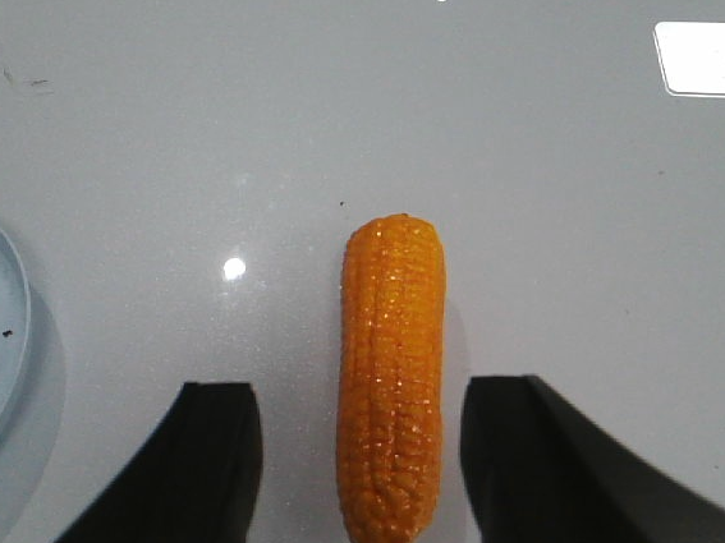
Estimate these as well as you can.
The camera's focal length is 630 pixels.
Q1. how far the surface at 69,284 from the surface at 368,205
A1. Roughly 15.0 cm

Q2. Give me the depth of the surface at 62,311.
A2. Roughly 29.3 cm

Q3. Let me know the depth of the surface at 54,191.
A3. Roughly 32.8 cm

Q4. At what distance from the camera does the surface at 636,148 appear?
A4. Roughly 33.5 cm

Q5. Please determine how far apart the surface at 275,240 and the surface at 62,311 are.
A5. Roughly 10.4 cm

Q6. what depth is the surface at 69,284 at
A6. Roughly 30.0 cm

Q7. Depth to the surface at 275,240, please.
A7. Roughly 31.0 cm

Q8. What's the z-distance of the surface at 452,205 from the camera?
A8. Roughly 31.9 cm

